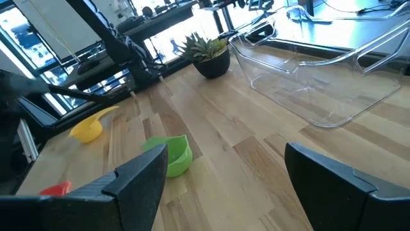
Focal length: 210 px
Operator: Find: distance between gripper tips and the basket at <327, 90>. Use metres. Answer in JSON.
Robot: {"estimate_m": 0.314}
